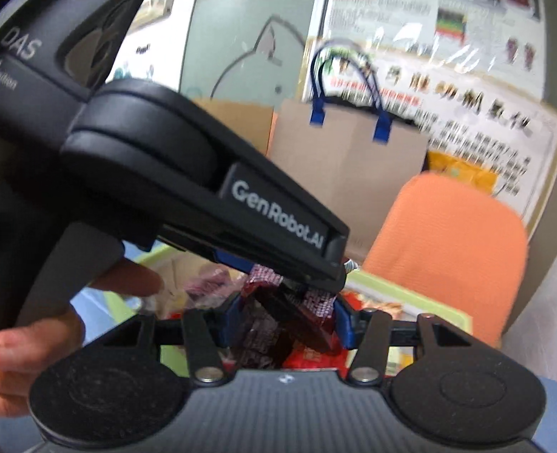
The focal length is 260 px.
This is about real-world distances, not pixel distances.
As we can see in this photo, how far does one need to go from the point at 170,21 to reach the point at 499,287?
6.694 ft

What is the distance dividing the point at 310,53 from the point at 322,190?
1.858ft

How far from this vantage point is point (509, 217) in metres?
0.413

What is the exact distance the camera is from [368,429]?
0.122 feet

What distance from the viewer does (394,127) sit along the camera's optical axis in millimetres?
593

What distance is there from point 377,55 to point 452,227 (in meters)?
0.634

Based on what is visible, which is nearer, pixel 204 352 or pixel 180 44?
pixel 204 352

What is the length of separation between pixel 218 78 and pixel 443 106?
1.026m

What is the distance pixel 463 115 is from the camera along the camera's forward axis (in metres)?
0.631

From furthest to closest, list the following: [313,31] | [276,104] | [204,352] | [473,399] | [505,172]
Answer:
[276,104] → [313,31] → [505,172] → [204,352] → [473,399]

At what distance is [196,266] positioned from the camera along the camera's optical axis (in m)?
0.278

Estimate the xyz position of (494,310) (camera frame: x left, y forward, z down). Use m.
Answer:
(-0.471, 0.414, 0.178)

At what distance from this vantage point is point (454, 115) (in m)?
0.650

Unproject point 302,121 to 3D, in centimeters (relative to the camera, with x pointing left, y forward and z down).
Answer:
(-6.4, 69.6, -29.0)

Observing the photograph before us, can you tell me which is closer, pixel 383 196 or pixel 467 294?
pixel 467 294

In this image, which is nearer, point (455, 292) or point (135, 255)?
point (135, 255)

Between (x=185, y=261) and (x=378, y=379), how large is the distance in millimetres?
240

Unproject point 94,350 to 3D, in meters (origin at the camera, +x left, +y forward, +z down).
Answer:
(0.051, 0.054, 0.034)

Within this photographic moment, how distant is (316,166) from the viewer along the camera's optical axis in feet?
2.332

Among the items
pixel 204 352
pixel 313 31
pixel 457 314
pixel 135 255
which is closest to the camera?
pixel 204 352

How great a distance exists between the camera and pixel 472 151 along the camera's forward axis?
2.125ft

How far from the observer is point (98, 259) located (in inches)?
3.02

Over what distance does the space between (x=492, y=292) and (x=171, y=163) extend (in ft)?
2.055
